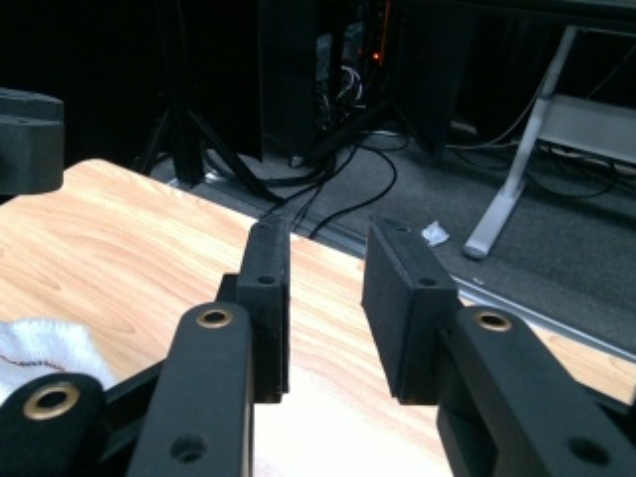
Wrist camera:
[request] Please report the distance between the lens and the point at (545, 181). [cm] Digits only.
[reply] 167.7
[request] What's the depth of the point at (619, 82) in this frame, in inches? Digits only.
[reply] 57.9
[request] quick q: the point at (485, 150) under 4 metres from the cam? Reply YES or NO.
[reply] YES.
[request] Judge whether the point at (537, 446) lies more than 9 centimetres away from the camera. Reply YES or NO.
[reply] NO.
